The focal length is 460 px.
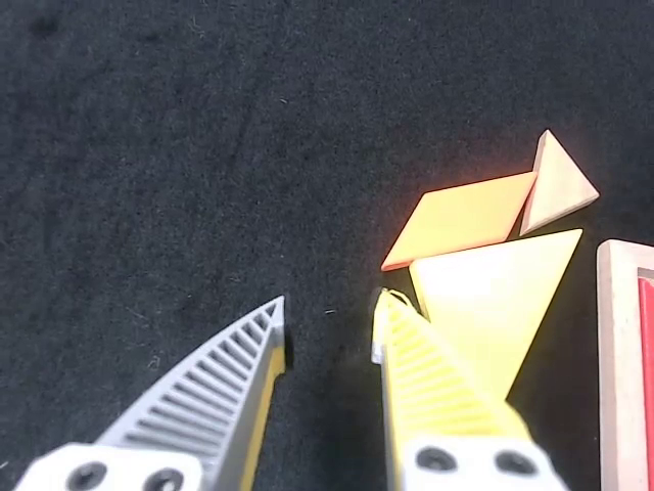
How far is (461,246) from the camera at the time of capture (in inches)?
6.98

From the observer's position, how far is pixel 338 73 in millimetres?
208

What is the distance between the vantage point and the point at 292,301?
170mm

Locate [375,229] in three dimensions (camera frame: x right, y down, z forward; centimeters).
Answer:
(2.3, -0.4, 18.1)

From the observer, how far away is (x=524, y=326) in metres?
0.166

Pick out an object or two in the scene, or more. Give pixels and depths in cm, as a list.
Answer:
- pale wooden triangle (557, 184): 18.6 cm

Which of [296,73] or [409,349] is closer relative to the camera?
[409,349]

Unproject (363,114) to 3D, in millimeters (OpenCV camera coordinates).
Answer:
(20, -54, 201)

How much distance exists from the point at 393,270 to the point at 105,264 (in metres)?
0.107

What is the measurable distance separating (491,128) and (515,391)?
0.353 ft

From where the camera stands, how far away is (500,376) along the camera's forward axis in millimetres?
159

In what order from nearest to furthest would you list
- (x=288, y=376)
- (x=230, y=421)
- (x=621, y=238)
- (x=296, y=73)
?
(x=230, y=421) → (x=288, y=376) → (x=621, y=238) → (x=296, y=73)

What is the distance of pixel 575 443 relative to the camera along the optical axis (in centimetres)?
15.6

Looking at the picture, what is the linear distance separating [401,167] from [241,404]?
126mm

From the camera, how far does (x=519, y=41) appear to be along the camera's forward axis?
219 mm

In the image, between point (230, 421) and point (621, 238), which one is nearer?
point (230, 421)

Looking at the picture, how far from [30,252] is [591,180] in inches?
8.76

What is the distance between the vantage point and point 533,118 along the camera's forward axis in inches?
7.99
